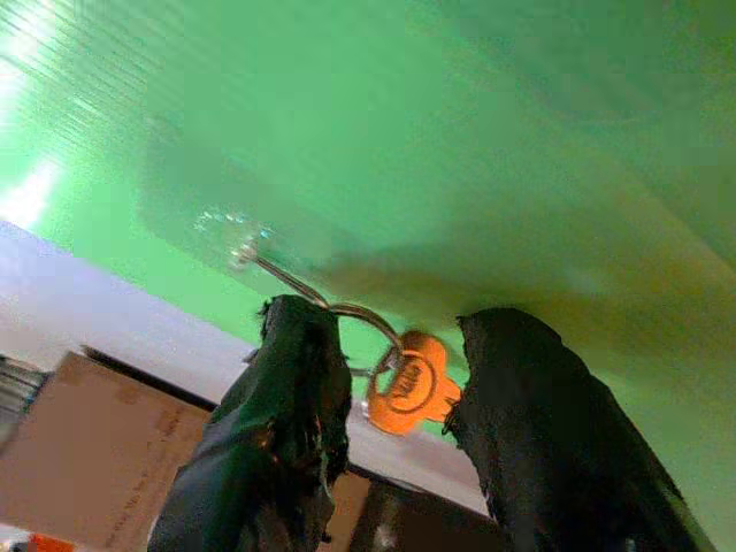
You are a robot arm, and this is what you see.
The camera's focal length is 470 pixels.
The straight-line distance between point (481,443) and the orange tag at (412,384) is 3.0cm.
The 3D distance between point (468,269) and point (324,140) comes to 3.6cm.
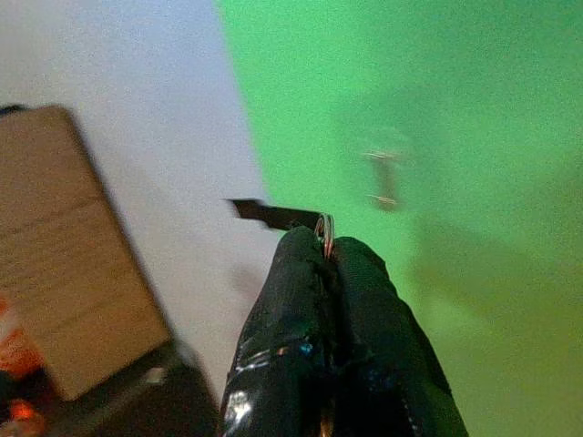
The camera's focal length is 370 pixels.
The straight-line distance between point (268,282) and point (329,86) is 10.2cm.
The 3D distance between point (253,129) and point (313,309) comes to 16.5cm.
